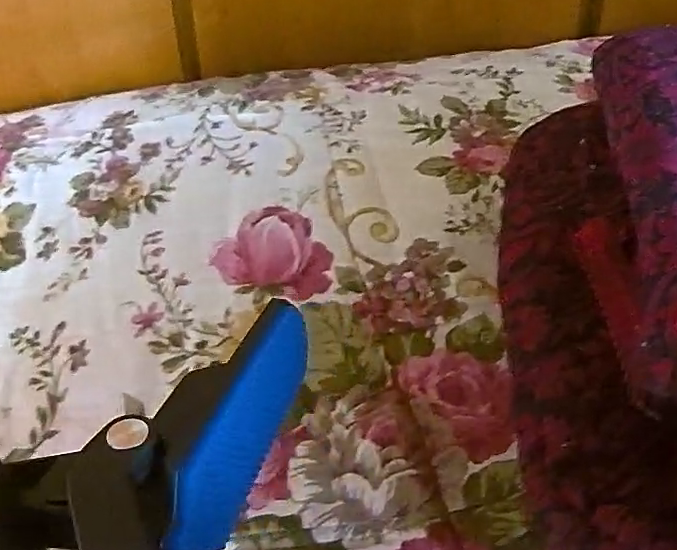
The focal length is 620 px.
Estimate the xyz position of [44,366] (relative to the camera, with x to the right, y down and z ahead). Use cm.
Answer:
(-15.2, 5.2, 28.8)

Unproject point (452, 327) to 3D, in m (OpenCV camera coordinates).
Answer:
(0.052, 0.025, 0.282)

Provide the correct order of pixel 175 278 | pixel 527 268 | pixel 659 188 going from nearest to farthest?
pixel 659 188 → pixel 527 268 → pixel 175 278

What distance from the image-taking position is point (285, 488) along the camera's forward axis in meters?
0.234

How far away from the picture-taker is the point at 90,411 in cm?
26.8

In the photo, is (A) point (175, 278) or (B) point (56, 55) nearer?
(A) point (175, 278)

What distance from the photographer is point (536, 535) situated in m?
0.208

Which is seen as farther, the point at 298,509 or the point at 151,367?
the point at 151,367

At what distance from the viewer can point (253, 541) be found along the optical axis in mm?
219

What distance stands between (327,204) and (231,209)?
57mm

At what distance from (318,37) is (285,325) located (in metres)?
0.467

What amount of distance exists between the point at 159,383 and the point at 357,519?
0.361 feet

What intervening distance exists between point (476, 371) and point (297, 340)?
16.4 centimetres

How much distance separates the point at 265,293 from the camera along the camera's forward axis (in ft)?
1.017

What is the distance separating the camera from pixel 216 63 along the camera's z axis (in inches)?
20.97

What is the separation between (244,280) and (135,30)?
0.313 metres

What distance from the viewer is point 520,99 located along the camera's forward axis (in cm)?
41.8

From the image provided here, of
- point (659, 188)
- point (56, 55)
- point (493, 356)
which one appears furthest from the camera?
point (56, 55)

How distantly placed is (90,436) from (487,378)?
7.13 inches

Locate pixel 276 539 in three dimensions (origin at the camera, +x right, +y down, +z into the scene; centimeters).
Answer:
(-2.9, 10.0, 21.9)

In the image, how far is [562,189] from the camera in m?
0.251

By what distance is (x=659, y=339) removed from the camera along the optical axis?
0.135 metres

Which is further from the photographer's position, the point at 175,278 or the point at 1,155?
the point at 1,155
